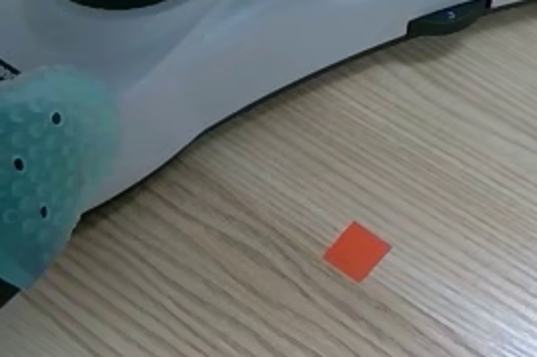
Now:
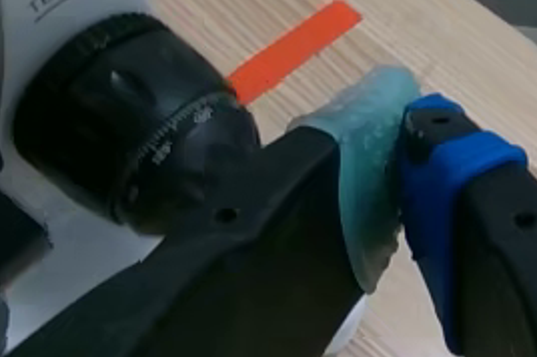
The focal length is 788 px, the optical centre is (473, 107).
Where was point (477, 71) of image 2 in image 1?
out of view
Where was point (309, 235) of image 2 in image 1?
on the gripper
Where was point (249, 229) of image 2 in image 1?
on the gripper
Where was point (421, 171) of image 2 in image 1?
on the gripper
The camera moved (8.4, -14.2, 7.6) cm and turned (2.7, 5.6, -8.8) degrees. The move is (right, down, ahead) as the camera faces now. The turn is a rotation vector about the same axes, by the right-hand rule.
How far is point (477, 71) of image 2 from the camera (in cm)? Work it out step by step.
In image 1: out of view, so can't triangulate
Depth by eye ≈ 46.4 cm
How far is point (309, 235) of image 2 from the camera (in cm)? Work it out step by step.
In image 1: it moves with the camera, so can't triangulate
Depth by eye ≈ 10.0 cm
